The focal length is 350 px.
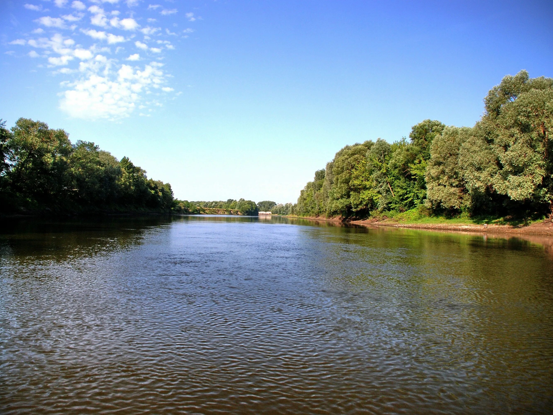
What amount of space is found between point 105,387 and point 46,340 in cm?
246

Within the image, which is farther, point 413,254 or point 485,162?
point 485,162

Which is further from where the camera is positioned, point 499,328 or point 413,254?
point 413,254

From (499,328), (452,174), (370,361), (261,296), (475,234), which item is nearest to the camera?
(370,361)

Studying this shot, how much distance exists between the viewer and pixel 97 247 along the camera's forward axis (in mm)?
20225

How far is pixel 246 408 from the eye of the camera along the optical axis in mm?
4505

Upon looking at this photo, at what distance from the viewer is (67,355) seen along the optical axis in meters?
5.86

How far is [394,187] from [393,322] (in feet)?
209

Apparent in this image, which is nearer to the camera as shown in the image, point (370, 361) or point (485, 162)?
point (370, 361)

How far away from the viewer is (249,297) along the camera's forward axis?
1002 centimetres

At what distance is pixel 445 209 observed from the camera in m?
56.2

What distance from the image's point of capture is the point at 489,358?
6425mm

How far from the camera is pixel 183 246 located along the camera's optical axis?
23018 millimetres

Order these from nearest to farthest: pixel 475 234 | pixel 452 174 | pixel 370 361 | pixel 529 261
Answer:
pixel 370 361
pixel 529 261
pixel 475 234
pixel 452 174

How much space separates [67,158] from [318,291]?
72.7 metres

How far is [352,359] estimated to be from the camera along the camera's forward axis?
612 centimetres

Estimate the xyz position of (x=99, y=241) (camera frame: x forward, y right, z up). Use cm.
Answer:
(2329, -1187, -229)

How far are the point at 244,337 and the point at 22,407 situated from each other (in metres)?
3.65

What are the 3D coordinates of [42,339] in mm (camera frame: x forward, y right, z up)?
(6506, -4412, -2491)

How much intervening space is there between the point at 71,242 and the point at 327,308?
748 inches

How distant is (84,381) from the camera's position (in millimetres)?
5038

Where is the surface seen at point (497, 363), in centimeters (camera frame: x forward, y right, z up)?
(625, 383, -270)

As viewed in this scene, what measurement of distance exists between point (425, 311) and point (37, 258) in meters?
15.8
